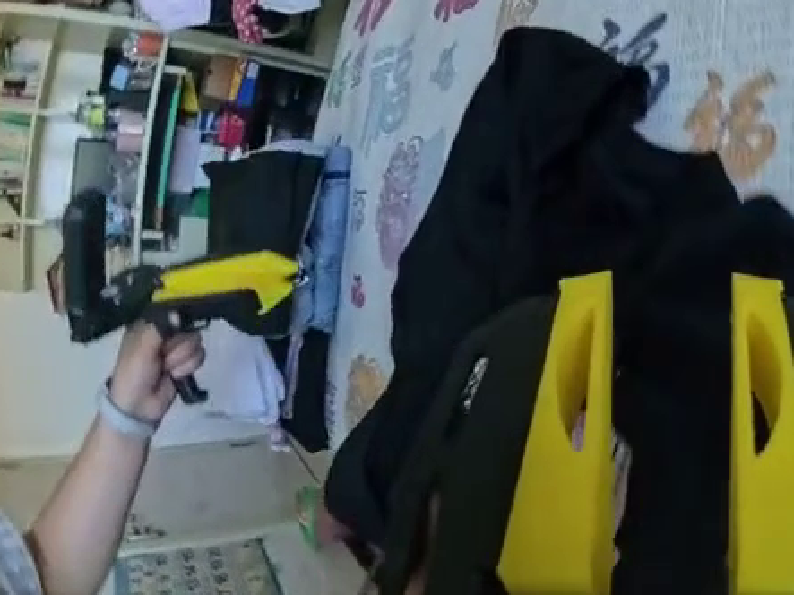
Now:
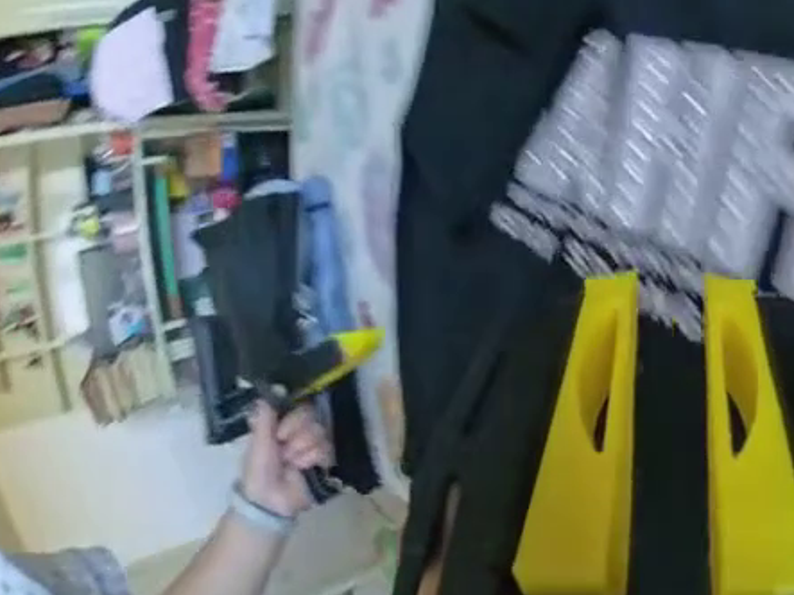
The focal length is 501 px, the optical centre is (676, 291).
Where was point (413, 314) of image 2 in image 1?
[408, 306]
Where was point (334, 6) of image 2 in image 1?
out of view
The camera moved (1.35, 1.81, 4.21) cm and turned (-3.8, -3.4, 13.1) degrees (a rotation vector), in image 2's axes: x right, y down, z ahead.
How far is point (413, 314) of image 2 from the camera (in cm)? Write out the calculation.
In image 1: (408, 306)
Lens distortion: too large to triangulate
Estimated depth ~ 41.6 cm
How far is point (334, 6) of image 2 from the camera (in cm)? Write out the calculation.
In image 1: out of view, so can't triangulate
Estimated depth ~ 49.1 cm
